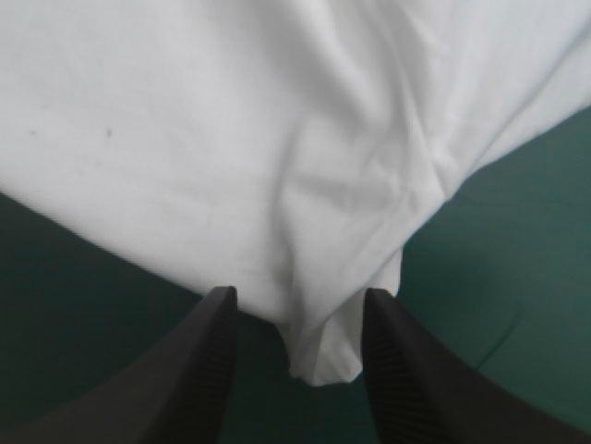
[INFO] the white cloth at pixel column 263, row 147 forward separation from the jaw tips along the gripper's pointing direction: 4.0 cm
[INFO] gripper line-up move for the white cloth: left 1.1 cm, up 3.7 cm
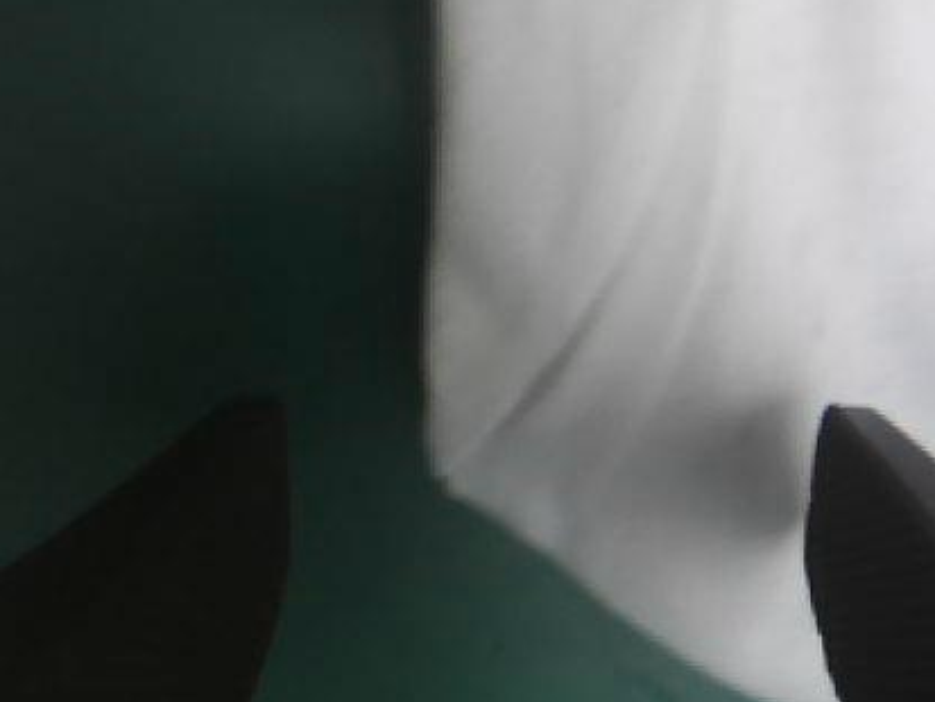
[INFO] the white cloth at pixel column 854, row 7 forward separation from the jaw tips along the gripper's pointing direction: 1.8 cm
[INFO] gripper line-up move for the white cloth at pixel column 854, row 7: right 3.3 cm, up 4.8 cm
